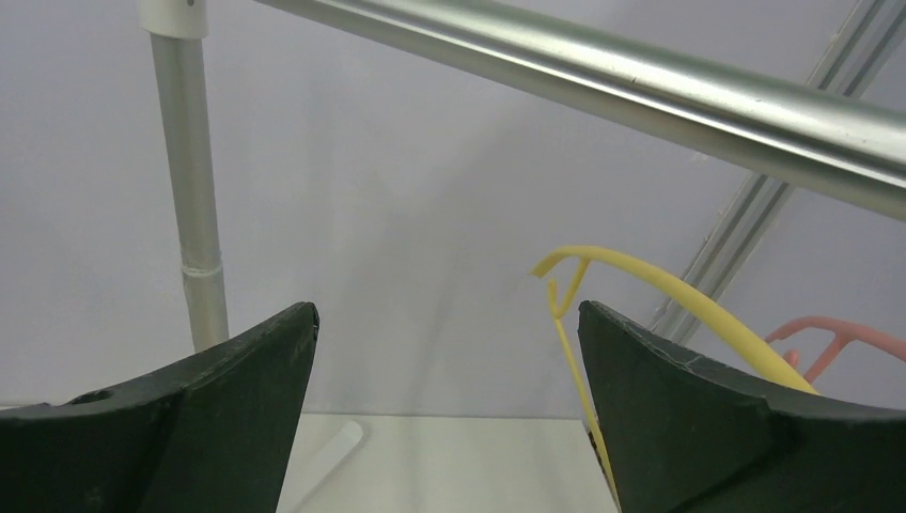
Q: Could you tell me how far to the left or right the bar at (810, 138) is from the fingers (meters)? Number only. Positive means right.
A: 0.082
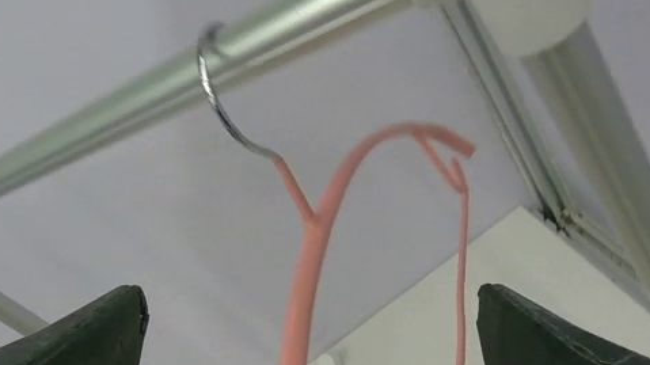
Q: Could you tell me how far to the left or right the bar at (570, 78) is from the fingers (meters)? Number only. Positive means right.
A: 0.071
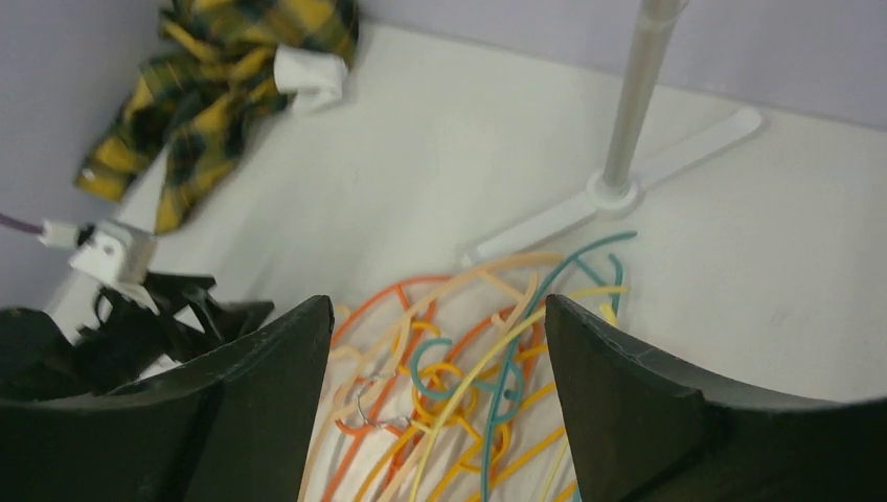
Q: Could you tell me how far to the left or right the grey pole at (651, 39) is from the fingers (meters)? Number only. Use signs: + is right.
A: 0.141
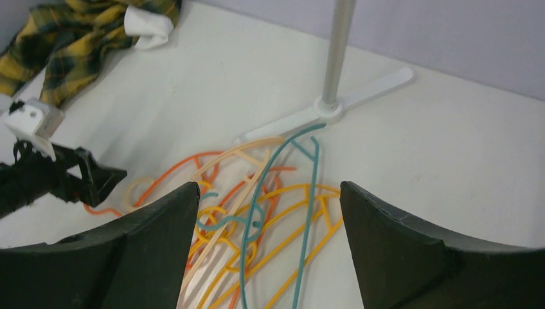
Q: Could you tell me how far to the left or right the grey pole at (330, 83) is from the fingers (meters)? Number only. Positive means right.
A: 0.097
